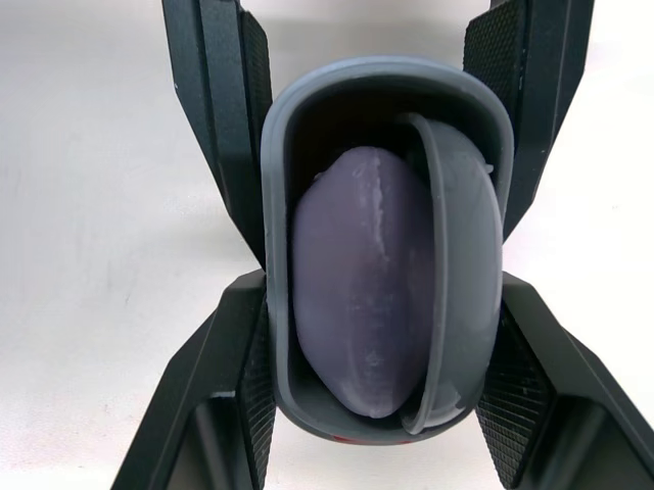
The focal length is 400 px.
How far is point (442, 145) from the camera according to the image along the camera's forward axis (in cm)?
5.8

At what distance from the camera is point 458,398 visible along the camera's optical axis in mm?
64

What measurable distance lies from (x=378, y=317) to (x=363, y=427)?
0.023m

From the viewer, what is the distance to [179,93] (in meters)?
0.066

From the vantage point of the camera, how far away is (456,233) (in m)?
0.055

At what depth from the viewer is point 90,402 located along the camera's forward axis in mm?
131

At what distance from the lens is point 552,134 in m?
0.069

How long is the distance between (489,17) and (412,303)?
0.187ft

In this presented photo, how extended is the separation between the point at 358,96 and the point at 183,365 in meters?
0.052

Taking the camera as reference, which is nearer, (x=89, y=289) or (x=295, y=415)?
(x=295, y=415)

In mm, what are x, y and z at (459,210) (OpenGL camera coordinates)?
(18, 5, -55)

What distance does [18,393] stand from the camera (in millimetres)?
130

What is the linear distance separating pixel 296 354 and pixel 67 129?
112 mm

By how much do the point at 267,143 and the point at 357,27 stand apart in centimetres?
8.7

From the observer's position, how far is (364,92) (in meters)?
0.065

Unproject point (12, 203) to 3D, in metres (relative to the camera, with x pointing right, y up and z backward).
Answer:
(-0.104, 0.014, -0.128)

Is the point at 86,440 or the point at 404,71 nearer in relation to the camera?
the point at 404,71

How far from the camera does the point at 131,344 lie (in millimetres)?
132

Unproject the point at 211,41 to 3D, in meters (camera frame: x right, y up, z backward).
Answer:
(-0.019, 0.033, -0.063)

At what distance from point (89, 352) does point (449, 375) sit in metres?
0.122

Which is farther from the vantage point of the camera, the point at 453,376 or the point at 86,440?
the point at 86,440
